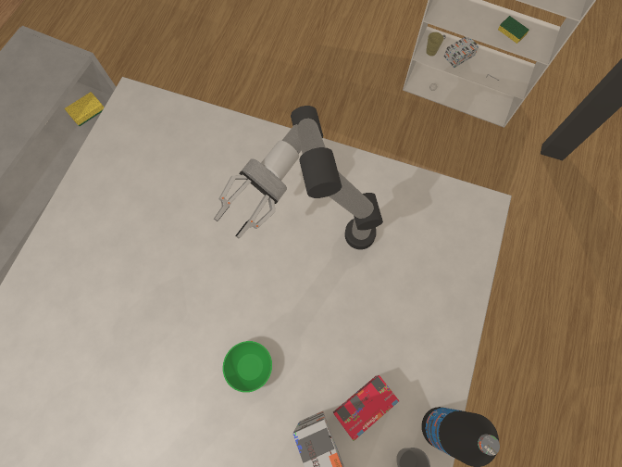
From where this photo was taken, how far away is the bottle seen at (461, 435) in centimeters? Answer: 76.2
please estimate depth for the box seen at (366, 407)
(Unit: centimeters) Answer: 95.3
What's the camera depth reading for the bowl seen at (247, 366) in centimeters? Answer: 105.0
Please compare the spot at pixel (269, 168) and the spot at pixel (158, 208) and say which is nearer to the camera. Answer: spot at pixel (269, 168)
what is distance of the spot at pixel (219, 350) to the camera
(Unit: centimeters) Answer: 106.7
